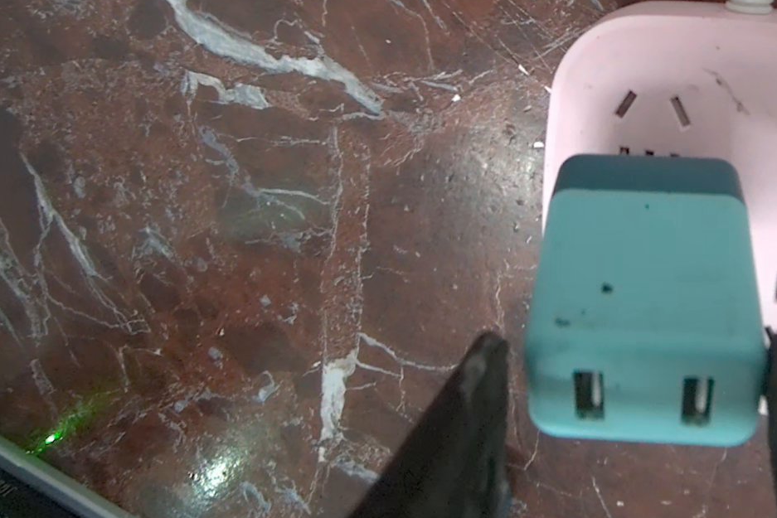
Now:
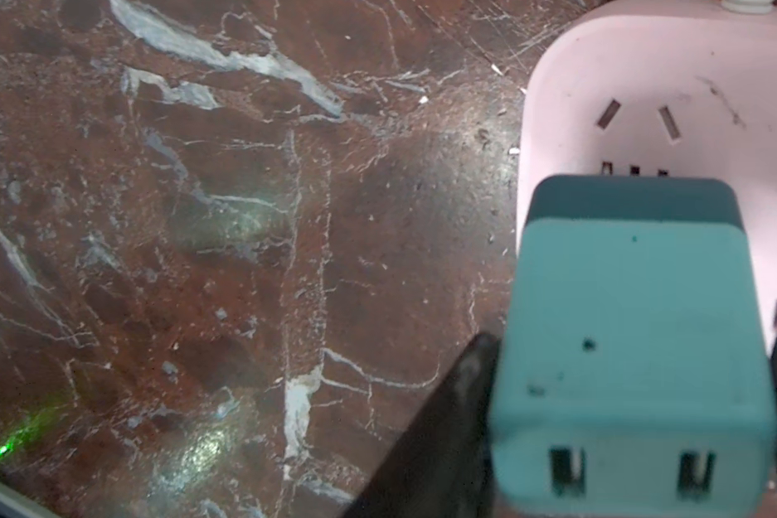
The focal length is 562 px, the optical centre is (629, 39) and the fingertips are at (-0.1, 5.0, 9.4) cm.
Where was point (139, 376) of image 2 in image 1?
[187, 361]
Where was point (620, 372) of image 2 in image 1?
[634, 310]
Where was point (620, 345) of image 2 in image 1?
[634, 289]
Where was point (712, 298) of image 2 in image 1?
[713, 254]
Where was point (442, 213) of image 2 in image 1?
[471, 203]
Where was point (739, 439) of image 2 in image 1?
[733, 366]
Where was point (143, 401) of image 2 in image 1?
[190, 386]
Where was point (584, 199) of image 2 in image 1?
[602, 173]
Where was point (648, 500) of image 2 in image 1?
[658, 423]
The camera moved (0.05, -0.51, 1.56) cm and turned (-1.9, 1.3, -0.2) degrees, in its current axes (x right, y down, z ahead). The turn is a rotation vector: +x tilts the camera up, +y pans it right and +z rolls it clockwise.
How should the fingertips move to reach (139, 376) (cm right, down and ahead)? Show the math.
Match in image 1: (187, 361)
Lens distortion: small
Without the rotation = (187, 361) rotated by (1.9, -1.3, 0.2) degrees = (173, 341)
Disparity in y = 341 - 376 = -35 px
Pixels from centre = 341 - 39 = 302 px
Depth = (focal length · move down - pixels from centre · move ahead) / disparity = (562 · (-0.51) - 302 · 1.56) / (-35) = (-286.62 - 471.12) / (-35) = -757.74 / (-35) = 21.6 cm
Right of the camera ≈ -18.9 cm
Down from the camera ≈ 12.1 cm
Offset = (right, down, depth) - fingertips = (-18.9, 12.1, 21.6) - (-0.1, 5.0, 9.4) = (-18.8, 7.1, 12.2) cm
Between the fingers? no
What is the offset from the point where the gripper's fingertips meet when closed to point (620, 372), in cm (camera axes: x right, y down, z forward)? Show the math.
Match in image 1: (634, 310)
Lens distortion: small
Without the rotation = (634, 310) rotated by (1.9, -1.3, 0.2) degrees = (620, 287)
Disparity in y = 287 - 372 = -85 px
Pixels from centre = 287 - 39 = 248 px
Depth = (focal length · move down - pixels from centre · move ahead) / disparity = (562 · (-0.51) - 248 · 1.56) / (-85) = (-286.62 - 386.88) / (-85) = -673.5 / (-85) = 7.9 cm
Right of the camera ≈ -0.1 cm
Down from the camera ≈ 4.4 cm
Offset = (right, down, depth) - fingertips = (-0.1, 4.4, 7.9) - (-0.1, 5.0, 9.4) = (0.0, -0.6, -1.5) cm
Between the fingers? maybe
